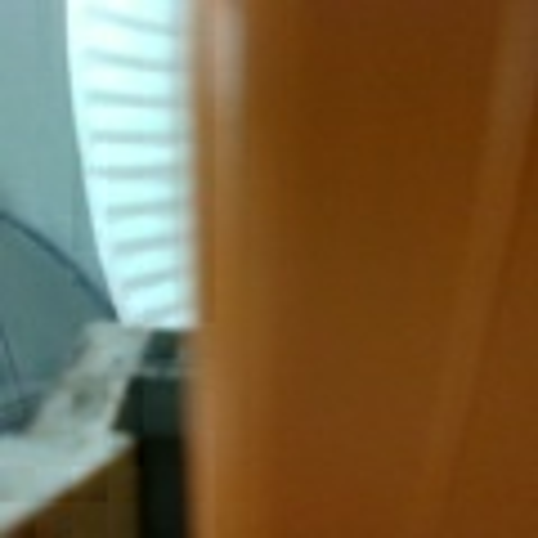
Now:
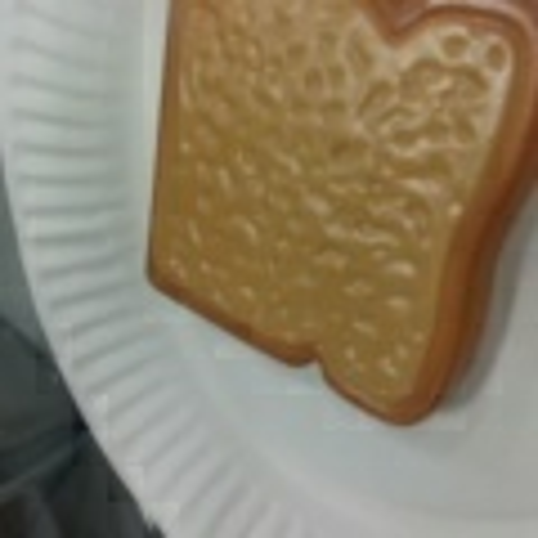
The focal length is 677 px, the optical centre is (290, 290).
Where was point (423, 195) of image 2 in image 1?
out of view
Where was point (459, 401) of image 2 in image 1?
out of view
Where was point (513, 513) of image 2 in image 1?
out of view
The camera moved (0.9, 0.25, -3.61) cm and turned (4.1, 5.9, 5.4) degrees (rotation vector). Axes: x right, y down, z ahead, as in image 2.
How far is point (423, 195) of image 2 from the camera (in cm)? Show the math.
Same point in image 1: out of view, so can't triangulate
Estimated depth ≈ 12.2 cm
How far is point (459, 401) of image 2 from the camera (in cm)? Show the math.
Same point in image 1: out of view, so can't triangulate
Estimated depth ≈ 14.6 cm
